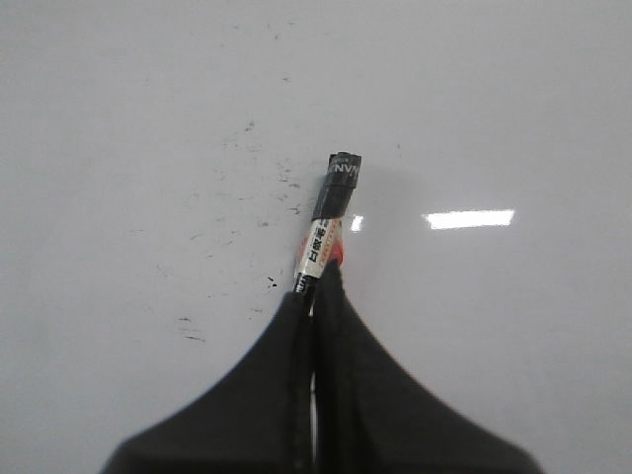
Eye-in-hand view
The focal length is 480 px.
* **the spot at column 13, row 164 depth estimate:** 0.33 meters
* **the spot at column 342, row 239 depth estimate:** 0.32 meters
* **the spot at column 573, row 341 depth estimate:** 0.31 meters
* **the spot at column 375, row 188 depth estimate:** 0.33 meters
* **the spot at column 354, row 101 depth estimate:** 0.33 meters
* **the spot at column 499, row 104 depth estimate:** 0.33 meters
